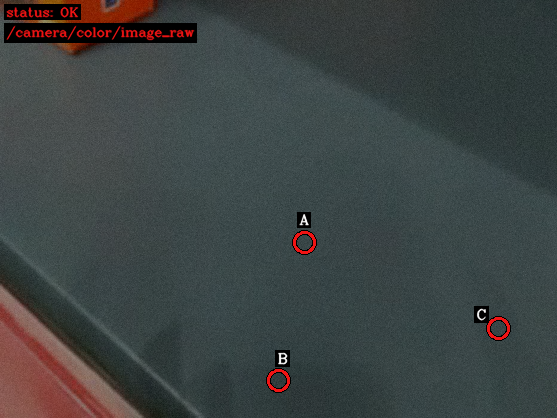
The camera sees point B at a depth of 21.3 cm.
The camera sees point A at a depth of 24.4 cm.
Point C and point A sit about 6.1 cm from each other.
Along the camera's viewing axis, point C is 22.7 cm out.
